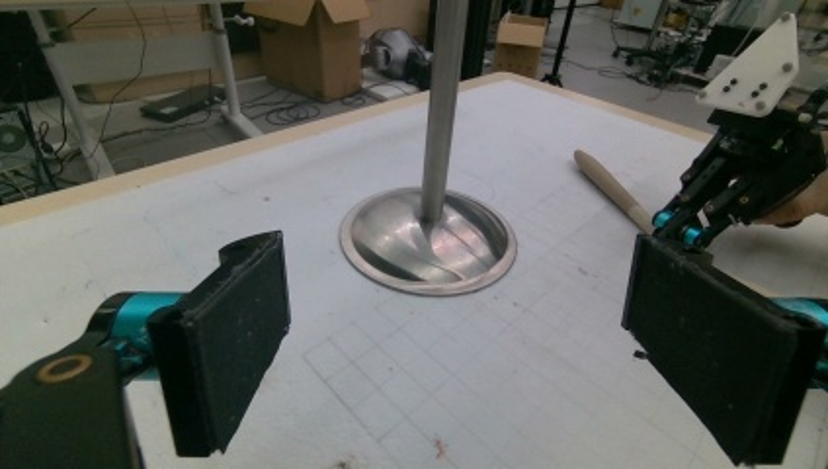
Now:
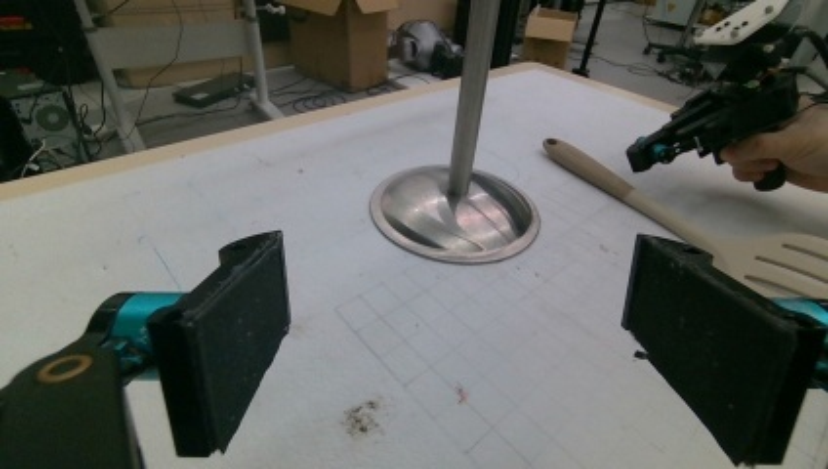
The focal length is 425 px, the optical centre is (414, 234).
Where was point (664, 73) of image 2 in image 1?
[633, 75]
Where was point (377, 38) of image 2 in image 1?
[350, 46]
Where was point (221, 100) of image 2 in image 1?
[191, 114]
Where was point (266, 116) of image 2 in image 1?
[238, 129]
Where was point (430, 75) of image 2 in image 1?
[404, 82]
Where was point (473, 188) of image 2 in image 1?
[447, 211]
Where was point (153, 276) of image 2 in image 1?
hidden
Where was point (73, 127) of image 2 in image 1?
[31, 148]
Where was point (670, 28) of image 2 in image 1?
[637, 31]
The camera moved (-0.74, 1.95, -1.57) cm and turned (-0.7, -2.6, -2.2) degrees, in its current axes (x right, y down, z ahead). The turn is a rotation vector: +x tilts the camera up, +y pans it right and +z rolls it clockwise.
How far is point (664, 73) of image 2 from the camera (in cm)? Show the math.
Same point in image 1: (633, 75)
Lens distortion: small
Corrected for the turn = (633, 75) rotated by (0.7, 2.6, 2.2) degrees = (665, 74)
Shift in x = 665 - 664 = 1 px, too small to triangulate
Depth ≈ 308.5 cm
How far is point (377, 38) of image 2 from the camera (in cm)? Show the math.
Same point in image 1: (350, 46)
Lens distortion: small
Corrected for the turn = (350, 46) rotated by (0.7, 2.6, 2.2) degrees = (377, 39)
Shift in y = 39 - 38 = 1 px, too small to triangulate
Depth ≈ 221.2 cm
